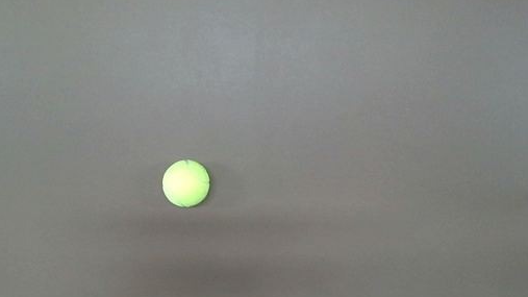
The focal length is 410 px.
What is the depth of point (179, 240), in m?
0.613
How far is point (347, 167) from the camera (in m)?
0.594
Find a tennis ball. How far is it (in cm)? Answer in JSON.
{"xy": [185, 182], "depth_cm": 55.4}
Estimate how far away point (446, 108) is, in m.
0.579
